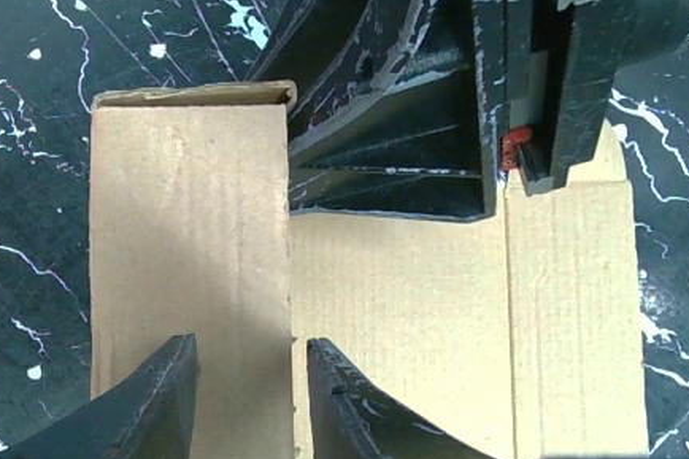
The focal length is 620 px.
**Question:** In order to align with the cardboard at column 189, row 256, should the arm translate left or right?
**Answer:** The cardboard at column 189, row 256? left.

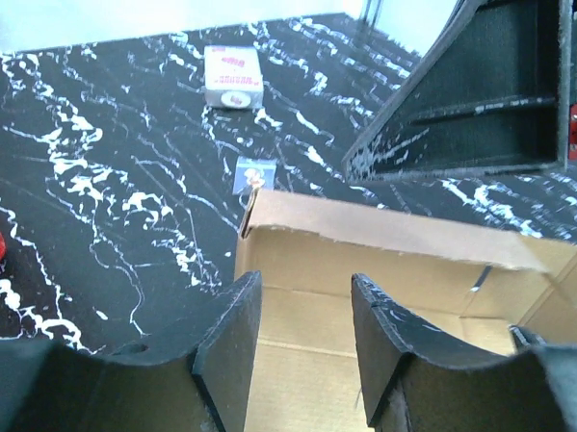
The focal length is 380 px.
**Question:** In order to align with the box at column 232, row 69, should the arm translate left or right?
**Answer:** The box at column 232, row 69? left.

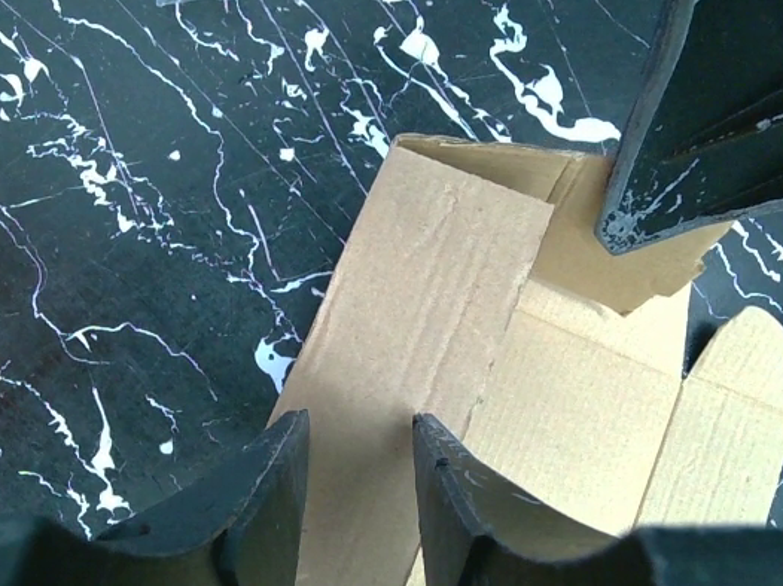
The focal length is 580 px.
**Question:** In order to align with the cardboard at column 558, row 388, should the arm translate left or right?
**Answer:** The cardboard at column 558, row 388? right.

